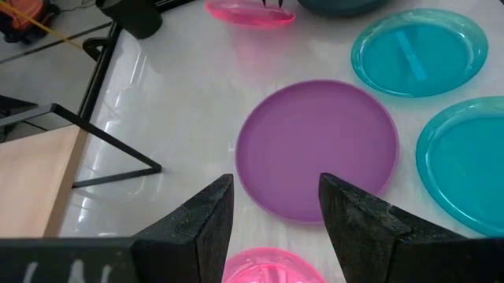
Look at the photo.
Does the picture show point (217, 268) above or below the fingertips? Point (217, 268) appears below the fingertips in the picture.
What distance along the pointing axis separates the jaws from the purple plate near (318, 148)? Still 21.2 centimetres.
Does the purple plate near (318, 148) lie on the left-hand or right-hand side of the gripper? From what I can see, right.
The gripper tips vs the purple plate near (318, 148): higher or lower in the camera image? The gripper tips are lower in the camera image.
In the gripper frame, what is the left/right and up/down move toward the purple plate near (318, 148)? It's 7.2 centimetres to the right and 6.3 centimetres down in the gripper's frame.
